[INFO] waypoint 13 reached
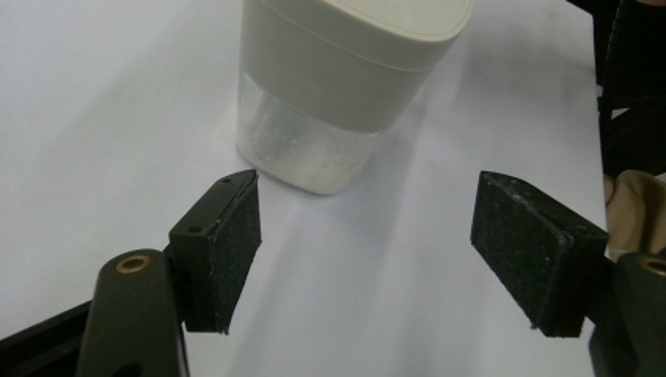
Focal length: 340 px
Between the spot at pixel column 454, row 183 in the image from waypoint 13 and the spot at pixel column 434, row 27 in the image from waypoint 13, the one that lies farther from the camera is the spot at pixel column 454, row 183 in the image from waypoint 13.
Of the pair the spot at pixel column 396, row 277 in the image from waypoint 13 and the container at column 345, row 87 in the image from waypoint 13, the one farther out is the spot at pixel column 396, row 277 in the image from waypoint 13.
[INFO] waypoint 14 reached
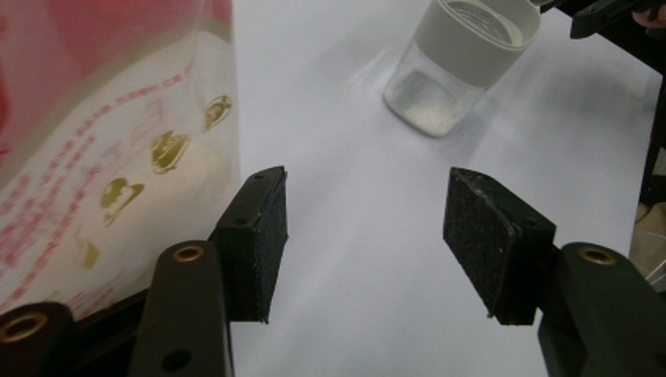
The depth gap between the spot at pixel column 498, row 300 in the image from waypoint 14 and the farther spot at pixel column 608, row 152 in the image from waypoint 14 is 27.6cm.
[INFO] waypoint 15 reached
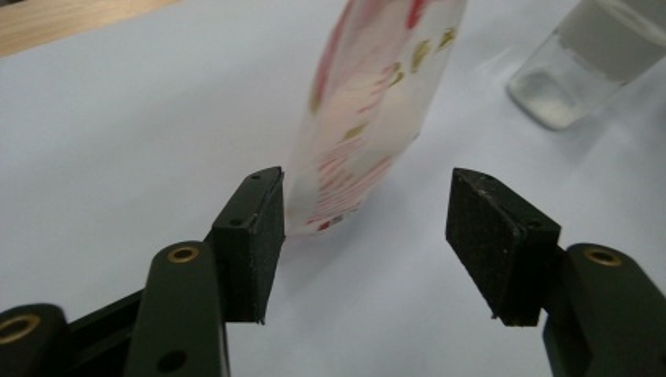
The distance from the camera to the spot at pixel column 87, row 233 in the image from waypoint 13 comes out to 15.3cm.
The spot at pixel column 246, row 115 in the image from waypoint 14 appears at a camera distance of 26.8cm.
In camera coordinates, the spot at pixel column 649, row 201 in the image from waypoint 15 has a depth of 30.1cm.
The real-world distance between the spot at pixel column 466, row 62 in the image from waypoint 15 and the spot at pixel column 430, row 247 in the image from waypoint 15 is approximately 21.1cm.
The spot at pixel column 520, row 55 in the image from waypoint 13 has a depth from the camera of 30.4cm.
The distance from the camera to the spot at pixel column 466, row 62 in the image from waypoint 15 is 34.2cm.
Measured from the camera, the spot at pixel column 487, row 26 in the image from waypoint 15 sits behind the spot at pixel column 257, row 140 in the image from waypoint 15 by 13.3cm.
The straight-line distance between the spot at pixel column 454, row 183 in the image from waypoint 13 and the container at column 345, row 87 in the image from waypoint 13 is 13.4cm.
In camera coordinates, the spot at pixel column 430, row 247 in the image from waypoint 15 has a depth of 23.4cm.
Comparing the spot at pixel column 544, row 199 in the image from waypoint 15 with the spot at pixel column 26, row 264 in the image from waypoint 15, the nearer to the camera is the spot at pixel column 26, row 264 in the image from waypoint 15.
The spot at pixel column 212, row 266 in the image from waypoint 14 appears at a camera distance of 6.8cm.
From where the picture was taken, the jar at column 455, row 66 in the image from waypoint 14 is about 23.7cm away.
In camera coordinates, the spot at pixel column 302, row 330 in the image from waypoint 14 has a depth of 20.2cm.
